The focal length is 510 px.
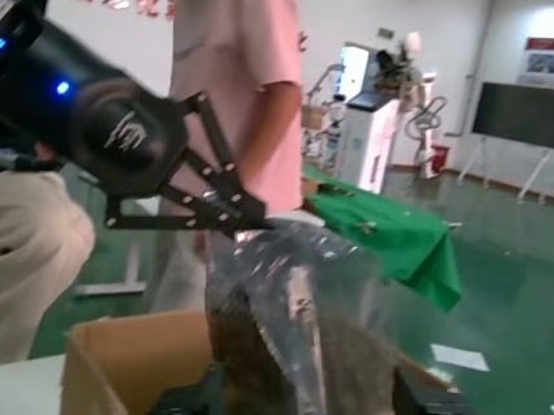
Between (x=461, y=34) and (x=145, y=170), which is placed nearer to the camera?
(x=145, y=170)

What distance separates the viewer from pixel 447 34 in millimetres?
7581

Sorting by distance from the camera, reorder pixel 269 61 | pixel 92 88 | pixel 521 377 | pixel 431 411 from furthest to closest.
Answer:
pixel 521 377, pixel 269 61, pixel 92 88, pixel 431 411

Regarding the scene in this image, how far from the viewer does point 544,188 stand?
6.665 metres

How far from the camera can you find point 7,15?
269mm

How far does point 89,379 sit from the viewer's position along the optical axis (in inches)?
18.29

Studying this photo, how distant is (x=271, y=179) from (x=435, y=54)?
7150 mm

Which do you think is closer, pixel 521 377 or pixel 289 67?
pixel 289 67

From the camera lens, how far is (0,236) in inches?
40.80

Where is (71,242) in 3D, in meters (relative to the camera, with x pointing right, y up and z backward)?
(-0.427, -0.071, -1.067)

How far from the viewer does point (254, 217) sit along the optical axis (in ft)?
1.214

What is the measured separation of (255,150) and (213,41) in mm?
248

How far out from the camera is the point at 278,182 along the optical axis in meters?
1.182

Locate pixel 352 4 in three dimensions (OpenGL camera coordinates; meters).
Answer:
(1.012, 2.735, -6.761)

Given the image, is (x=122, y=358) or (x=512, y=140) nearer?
(x=122, y=358)

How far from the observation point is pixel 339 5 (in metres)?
6.627

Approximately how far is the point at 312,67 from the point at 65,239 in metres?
5.925

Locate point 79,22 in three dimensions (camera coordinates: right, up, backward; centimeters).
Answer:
(-208.6, 195.0, -531.7)

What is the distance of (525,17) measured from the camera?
22.893 ft

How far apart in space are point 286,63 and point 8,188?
0.616 m

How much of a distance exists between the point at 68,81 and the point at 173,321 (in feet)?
1.136

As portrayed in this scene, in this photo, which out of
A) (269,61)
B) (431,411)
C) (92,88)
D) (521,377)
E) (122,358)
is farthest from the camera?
(521,377)

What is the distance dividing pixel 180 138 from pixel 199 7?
83.7 centimetres
